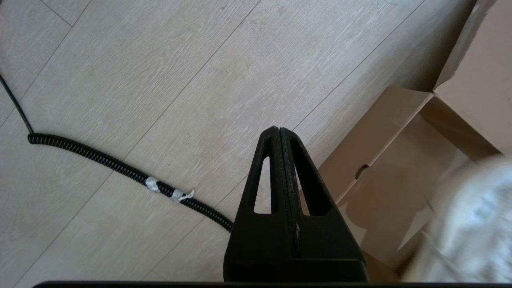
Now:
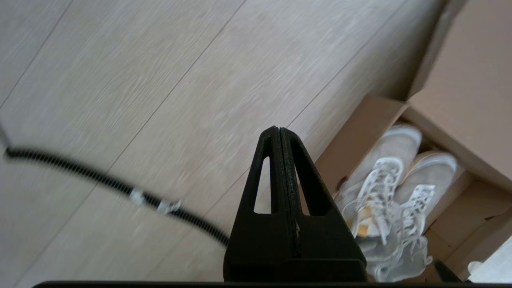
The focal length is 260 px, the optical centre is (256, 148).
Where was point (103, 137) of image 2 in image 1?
[121, 124]
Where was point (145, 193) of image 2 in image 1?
[159, 182]
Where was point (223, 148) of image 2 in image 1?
[238, 139]
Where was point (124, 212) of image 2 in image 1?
[138, 199]
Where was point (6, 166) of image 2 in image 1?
[28, 149]
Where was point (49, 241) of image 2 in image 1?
[66, 225]
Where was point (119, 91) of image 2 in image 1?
[139, 79]
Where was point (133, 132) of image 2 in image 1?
[151, 121]
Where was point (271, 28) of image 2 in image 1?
[291, 22]
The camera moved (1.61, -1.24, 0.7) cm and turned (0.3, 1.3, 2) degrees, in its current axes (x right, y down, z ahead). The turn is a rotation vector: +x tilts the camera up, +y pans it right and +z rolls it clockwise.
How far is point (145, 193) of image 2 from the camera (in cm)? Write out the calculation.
Same point in image 1: (159, 182)
Lens distortion: small
With the camera's turn undone = (159, 182) rotated by (-0.3, -1.3, -2) degrees = (153, 187)
Shift in x = 153 - 145 = 8 px, too small to triangulate
Depth ≈ 52.1 cm
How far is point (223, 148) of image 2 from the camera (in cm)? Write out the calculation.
Same point in image 1: (238, 139)
Lens distortion: small
With the camera's turn undone = (238, 139) rotated by (-0.3, -1.3, -2) degrees = (232, 141)
Shift in x = 232 - 223 = 9 px, too small to triangulate
Depth ≈ 50.3 cm
